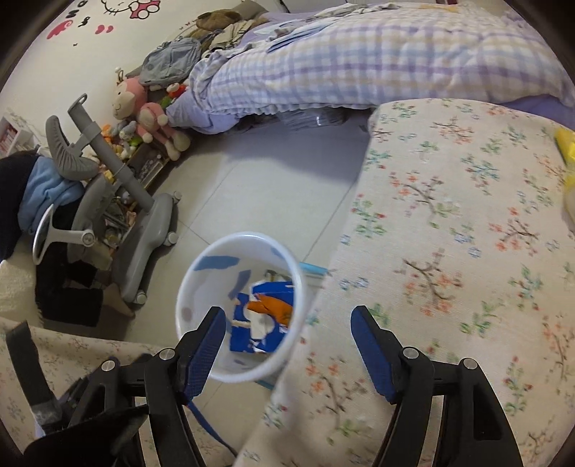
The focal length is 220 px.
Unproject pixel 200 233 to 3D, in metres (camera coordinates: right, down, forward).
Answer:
(-0.361, -0.080, 0.847)

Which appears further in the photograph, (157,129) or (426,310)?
(157,129)

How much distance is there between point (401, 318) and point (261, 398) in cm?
47.4

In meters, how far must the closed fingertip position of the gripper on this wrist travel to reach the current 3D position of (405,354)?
0.073

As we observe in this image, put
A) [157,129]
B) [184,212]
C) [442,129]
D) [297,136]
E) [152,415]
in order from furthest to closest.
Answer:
[157,129] > [184,212] > [297,136] > [442,129] > [152,415]

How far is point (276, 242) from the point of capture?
0.253 meters

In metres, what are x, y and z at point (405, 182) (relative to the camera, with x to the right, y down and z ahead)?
(0.120, -0.073, 0.199)

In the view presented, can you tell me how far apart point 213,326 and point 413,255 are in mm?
159

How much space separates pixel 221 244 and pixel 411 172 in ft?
0.825

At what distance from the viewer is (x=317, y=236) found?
0.604 meters

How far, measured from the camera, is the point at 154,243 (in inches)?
34.01

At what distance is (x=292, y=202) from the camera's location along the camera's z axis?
0.695 meters

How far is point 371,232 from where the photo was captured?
19.6cm

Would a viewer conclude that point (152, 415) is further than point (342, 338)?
No

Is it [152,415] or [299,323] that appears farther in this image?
[299,323]

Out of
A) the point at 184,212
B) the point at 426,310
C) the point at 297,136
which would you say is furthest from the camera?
the point at 184,212

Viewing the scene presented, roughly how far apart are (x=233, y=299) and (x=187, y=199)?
85.7cm

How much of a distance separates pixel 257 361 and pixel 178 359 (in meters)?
0.271

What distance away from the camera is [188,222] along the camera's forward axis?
0.928 metres

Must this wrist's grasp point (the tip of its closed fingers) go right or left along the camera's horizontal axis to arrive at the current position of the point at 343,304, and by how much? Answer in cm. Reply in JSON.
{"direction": "right", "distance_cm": 4.5}

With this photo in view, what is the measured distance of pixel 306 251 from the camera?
1.961 ft

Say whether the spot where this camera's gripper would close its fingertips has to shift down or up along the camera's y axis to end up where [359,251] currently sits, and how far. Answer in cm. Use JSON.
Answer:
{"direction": "up", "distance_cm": 3.8}

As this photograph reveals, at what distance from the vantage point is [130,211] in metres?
1.233

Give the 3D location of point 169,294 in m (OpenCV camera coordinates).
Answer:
(-0.480, 0.165, 0.782)

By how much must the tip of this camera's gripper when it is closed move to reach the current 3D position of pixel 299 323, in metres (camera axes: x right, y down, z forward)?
(0.008, 0.030, 0.073)

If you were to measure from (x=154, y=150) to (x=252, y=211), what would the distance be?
3.738 ft

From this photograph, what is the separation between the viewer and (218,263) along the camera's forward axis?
315mm
